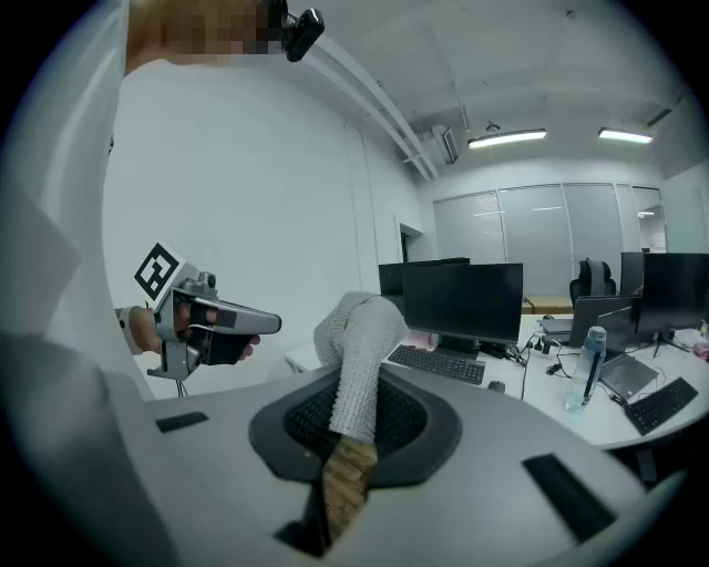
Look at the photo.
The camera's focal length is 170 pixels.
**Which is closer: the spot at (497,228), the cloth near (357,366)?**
the cloth near (357,366)

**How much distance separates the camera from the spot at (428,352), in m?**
0.736 meters

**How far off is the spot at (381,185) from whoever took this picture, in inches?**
74.2 inches

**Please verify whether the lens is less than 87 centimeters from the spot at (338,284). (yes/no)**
no

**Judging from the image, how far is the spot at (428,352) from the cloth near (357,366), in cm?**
78.9 centimeters

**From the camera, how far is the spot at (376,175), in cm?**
179.7 centimeters

